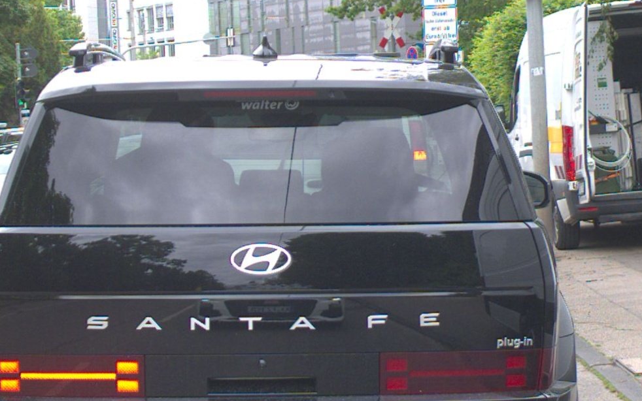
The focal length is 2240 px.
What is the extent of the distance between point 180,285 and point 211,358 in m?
0.23

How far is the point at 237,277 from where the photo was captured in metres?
5.95

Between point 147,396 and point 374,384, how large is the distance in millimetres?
627

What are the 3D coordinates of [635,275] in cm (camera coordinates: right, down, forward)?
(282, 67, 2011)

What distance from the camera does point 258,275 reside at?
6.33 meters

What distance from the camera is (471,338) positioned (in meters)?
6.14

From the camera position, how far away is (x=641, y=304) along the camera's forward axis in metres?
17.6

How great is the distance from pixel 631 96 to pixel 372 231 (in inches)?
685

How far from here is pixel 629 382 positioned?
12869 mm

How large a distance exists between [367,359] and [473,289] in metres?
0.37

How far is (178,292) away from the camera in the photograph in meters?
6.13

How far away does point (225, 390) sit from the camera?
617 centimetres

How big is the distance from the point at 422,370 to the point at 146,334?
766 millimetres

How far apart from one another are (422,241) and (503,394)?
1.53 feet

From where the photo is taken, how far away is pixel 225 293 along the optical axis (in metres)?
6.11

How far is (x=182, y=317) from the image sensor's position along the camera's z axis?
619 centimetres

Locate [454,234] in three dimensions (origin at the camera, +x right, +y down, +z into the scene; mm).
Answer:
(363, 91, 6127)

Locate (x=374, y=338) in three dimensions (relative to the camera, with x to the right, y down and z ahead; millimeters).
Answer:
(146, 374, 6105)
